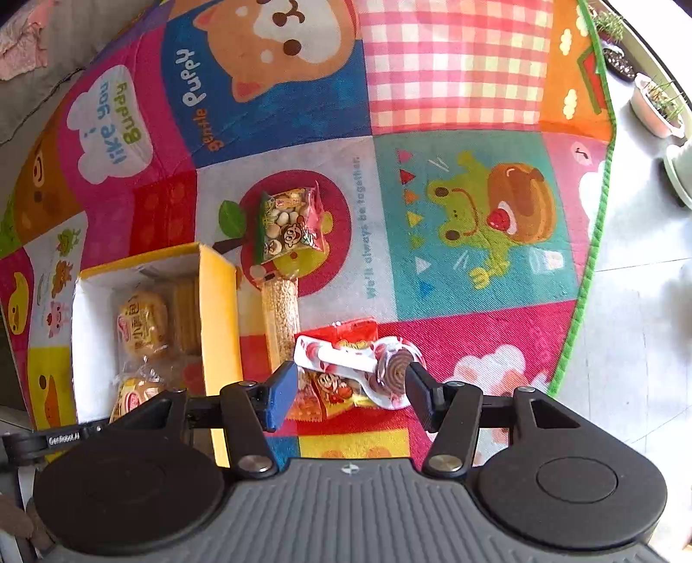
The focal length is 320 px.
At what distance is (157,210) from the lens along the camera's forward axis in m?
0.33

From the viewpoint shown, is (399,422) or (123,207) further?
(123,207)

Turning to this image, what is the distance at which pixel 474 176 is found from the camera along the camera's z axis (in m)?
0.30

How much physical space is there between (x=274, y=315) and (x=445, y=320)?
15.0 cm

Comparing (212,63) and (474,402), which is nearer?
(474,402)

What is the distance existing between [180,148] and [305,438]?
32.6 cm

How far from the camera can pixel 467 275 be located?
289 mm

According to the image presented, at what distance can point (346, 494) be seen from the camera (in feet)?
0.16

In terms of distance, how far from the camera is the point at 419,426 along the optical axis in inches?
10.54

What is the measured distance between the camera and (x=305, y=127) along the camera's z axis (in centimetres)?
29.9

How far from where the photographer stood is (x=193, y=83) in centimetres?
24.1

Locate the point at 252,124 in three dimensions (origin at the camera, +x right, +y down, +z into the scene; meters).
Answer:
(-0.101, -0.172, 0.289)

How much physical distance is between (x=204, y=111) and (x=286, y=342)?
0.24m

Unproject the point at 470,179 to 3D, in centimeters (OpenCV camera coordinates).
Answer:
(12.1, -11.5, 30.0)

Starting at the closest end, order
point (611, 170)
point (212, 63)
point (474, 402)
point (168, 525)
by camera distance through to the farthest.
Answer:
point (168, 525) → point (474, 402) → point (212, 63) → point (611, 170)

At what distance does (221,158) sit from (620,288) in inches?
45.12

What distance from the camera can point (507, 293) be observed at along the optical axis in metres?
0.28

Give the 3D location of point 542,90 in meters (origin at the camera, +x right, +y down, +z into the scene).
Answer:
(0.210, -0.222, 0.258)

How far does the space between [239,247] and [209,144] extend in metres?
0.12

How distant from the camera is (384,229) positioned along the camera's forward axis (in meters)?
0.30

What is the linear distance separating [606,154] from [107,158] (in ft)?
2.02

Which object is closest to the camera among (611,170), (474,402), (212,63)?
(474,402)
